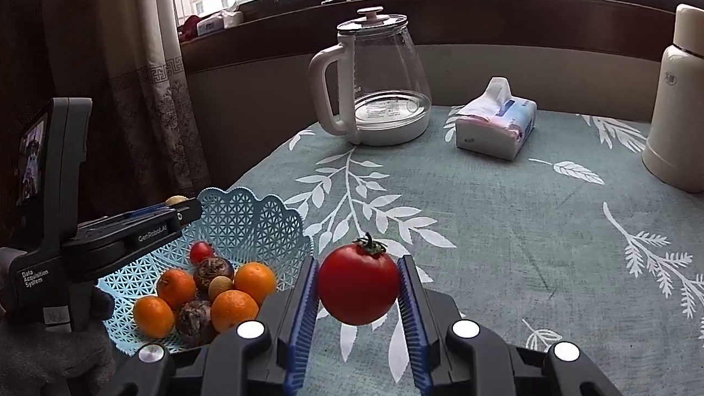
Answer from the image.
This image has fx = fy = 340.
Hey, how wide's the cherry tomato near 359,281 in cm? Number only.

2.8

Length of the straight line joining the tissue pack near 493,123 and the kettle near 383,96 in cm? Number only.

19.7

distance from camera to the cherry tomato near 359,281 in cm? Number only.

10.7

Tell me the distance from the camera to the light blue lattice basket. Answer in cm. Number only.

34.5

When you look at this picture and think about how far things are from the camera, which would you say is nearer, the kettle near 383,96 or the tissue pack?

tissue pack

